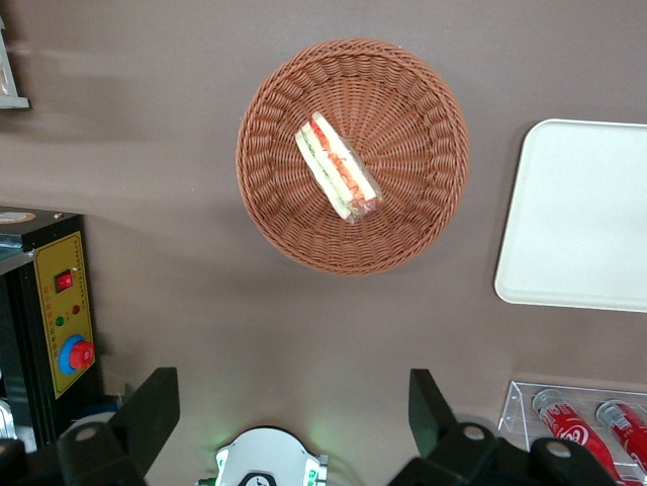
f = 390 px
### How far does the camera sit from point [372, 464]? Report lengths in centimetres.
~71.5 cm

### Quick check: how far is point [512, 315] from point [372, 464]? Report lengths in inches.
~14.6 in

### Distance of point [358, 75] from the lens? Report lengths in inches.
~19.6 in

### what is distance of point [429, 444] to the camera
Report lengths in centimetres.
~11.8 cm

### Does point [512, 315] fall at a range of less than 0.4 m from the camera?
No

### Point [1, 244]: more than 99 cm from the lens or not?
No

